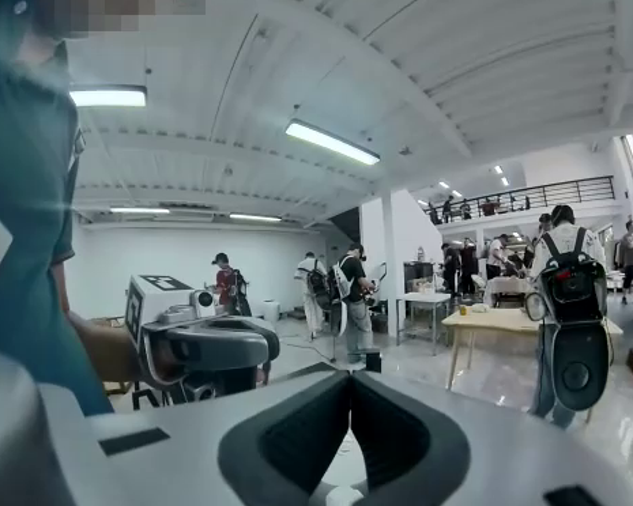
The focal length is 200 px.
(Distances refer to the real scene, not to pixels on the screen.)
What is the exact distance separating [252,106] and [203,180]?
1969 mm

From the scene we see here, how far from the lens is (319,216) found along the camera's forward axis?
499.3cm

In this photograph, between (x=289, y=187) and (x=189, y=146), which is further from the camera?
(x=289, y=187)

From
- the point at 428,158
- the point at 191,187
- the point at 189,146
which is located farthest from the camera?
the point at 191,187

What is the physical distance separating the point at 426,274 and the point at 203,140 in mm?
4482

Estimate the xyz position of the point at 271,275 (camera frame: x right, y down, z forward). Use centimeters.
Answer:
(-114.9, 55.9, 521.8)

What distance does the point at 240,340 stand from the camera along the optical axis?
0.490 ft

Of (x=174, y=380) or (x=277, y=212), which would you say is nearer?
(x=174, y=380)

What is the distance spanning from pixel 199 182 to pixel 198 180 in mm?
114

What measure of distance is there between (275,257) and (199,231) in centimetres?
192.9

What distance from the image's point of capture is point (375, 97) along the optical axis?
1691 millimetres

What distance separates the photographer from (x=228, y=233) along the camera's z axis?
4.903m

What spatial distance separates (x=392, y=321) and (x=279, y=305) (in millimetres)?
3102

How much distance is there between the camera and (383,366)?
7.003 feet

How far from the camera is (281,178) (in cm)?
355.1

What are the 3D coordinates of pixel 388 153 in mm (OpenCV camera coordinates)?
(976, -1444, 2664)

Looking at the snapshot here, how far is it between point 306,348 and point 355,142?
305.7 centimetres

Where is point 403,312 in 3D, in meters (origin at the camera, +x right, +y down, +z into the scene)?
(1.462, 0.999, 3.153)

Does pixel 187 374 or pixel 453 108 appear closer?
pixel 187 374

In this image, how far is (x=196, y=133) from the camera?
2.142 metres

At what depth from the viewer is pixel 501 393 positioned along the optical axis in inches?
43.33

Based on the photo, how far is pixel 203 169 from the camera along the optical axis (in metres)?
2.982

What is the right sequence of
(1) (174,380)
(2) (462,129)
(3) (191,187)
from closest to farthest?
(1) (174,380)
(2) (462,129)
(3) (191,187)
